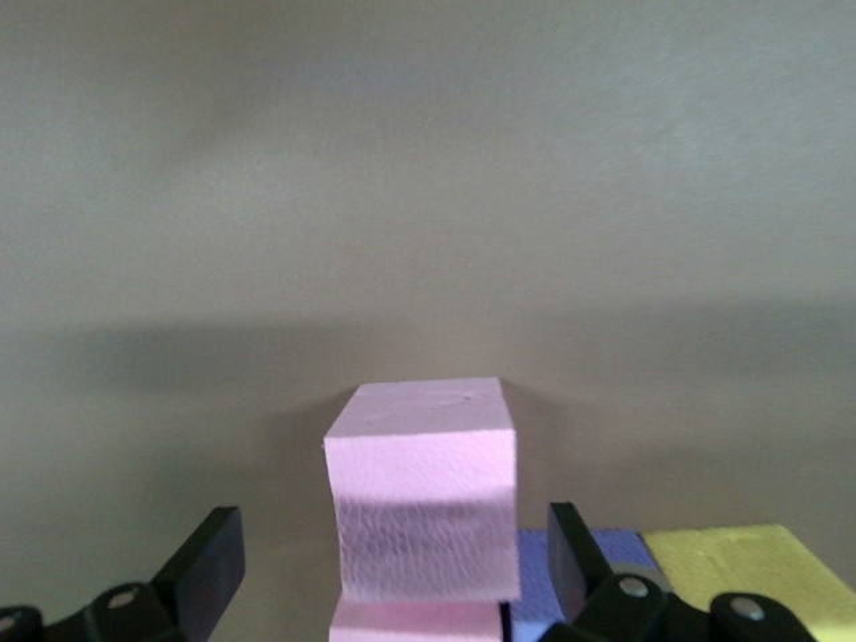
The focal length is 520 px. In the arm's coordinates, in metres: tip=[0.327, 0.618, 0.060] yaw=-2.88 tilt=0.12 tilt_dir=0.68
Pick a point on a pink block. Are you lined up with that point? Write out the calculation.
Pink block: at (421, 503)
Spot straight below the gripper: (400, 501)
Offset right in the picture ≈ 0.007 m
Offset up in the picture ≈ -0.001 m
Picture right, in the arm's axes = (cos(yaw), sin(yaw)) = (cos(-2.88), sin(-2.88)) = (-0.966, -0.259)
Picture up, in the arm's axes = (-sin(yaw), cos(yaw)) = (0.259, -0.966)
Move = offset right × picture right + offset up × picture up = 0.007 × (-0.966, -0.259) + (-0.001) × (0.259, -0.966) = (-0.007, -0.001) m
New position = tip + move = (0.327, 0.618) + (-0.007, -0.001) = (0.320, 0.617) m
Distance to move = √((-0.007)² + (-0.001)²) = 0.007 m
Lined up (within 0.02 m)? 0.007 < 0.02, so yes
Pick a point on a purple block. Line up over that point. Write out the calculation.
Purple block: at (527, 554)
Spot straight below the gripper: (400, 501)
Offset right in the picture ≈ 0.046 m
Offset up in the picture ≈ -0.041 m
Picture right, in the arm's axes = (cos(yaw), sin(yaw)) = (cos(-2.88), sin(-2.88)) = (-0.966, -0.259)
Picture up, in the arm's axes = (-sin(yaw), cos(yaw)) = (0.259, -0.966)
Move = offset right × picture right + offset up × picture up = 0.046 × (-0.966, -0.259) + (-0.041) × (0.259, -0.966) = (-0.055, 0.028) m
New position = tip + move = (0.327, 0.618) + (-0.055, 0.028) = (0.272, 0.646) m
Distance to move = √((-0.055)² + 0.028²) = 0.062 m
Lined up before moving (within 0.02 m)? 0.062 ≥ 0.02, so no
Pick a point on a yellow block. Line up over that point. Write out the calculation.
Yellow block: at (748, 569)
Spot straight below the gripper: (400, 501)
Offset right in the picture ≈ 0.129 m
Offset up in the picture ≈ -0.041 m
Picture right, in the arm's axes = (cos(yaw), sin(yaw)) = (cos(-2.88), sin(-2.88)) = (-0.966, -0.259)
Picture up, in the arm's axes = (-sin(yaw), cos(yaw)) = (0.259, -0.966)
Move = offset right × picture right + offset up × picture up = 0.129 × (-0.966, -0.259) + (-0.041) × (0.259, -0.966) = (-0.135, 0.006) m
New position = tip + move = (0.327, 0.618) + (-0.135, 0.006) = (0.192, 0.624) m
Distance to move = √((-0.135)² + 0.006²) = 0.135 m
Lined up before moving (within 0.02 m)? 0.135 ≥ 0.02, so no
